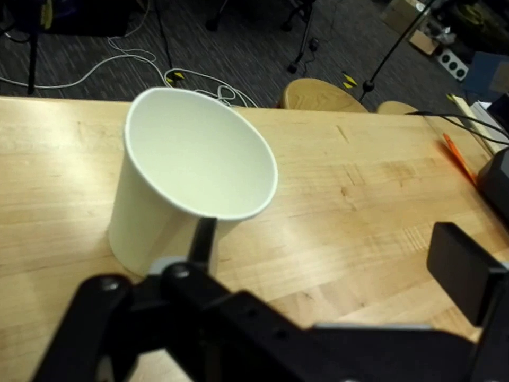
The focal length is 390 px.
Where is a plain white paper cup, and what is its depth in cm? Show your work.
Position in the image: (140, 222)
Edge pixels: (120, 176), (271, 200)
Size in pixels = sqrt((271 - 120)^2 + (200 - 176)^2) = 153 px
True size: about 7.3 cm
Distance = focal length * true size / size in pixels = 390 * 7.3 / 153 = 18.6 cm
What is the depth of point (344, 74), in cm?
295.9
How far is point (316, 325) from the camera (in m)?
0.099
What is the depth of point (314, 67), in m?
2.804
